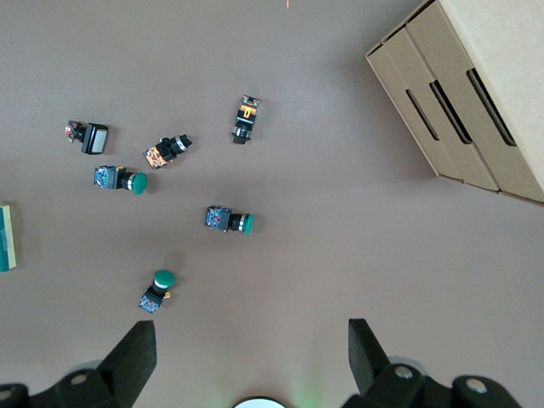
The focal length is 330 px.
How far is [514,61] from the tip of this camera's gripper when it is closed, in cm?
32.7

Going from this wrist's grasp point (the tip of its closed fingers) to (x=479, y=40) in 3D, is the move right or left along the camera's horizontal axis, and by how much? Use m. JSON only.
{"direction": "right", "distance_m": 0.196}

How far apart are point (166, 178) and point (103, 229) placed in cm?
15.5

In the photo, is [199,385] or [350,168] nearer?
[350,168]

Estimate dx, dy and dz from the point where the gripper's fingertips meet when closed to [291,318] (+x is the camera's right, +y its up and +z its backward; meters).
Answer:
(0.046, -0.160, -0.474)

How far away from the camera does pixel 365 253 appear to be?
0.607m

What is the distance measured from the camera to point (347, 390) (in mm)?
674

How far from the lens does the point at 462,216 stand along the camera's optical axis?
588 millimetres

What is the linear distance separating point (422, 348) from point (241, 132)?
54.4 cm

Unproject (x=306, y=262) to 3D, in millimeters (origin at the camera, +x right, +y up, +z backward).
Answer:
(60, -106, -612)

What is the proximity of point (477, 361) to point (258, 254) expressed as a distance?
49.3 centimetres

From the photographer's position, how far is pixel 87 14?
52.1 cm

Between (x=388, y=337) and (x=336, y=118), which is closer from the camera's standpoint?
(x=336, y=118)

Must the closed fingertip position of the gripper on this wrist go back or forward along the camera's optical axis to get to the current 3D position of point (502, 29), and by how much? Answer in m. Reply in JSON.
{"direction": "forward", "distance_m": 0.127}

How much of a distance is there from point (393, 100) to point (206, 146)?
0.322 metres

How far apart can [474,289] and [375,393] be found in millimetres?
642

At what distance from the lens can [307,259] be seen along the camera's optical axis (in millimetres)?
610

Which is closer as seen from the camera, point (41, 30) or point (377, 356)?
point (377, 356)

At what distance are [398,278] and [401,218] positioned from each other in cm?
11.8

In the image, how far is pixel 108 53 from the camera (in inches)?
20.98

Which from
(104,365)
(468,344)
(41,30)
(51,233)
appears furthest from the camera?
(468,344)

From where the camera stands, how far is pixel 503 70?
0.979 feet

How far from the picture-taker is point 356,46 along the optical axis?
20.74 inches

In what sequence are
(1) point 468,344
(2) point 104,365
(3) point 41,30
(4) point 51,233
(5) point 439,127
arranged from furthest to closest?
(1) point 468,344 > (4) point 51,233 > (3) point 41,30 > (5) point 439,127 > (2) point 104,365

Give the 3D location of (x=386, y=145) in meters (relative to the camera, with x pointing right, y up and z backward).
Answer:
(0.192, 0.102, -0.562)

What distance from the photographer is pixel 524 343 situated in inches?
25.37

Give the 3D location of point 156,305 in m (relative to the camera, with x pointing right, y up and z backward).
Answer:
(-0.216, -0.185, -0.604)
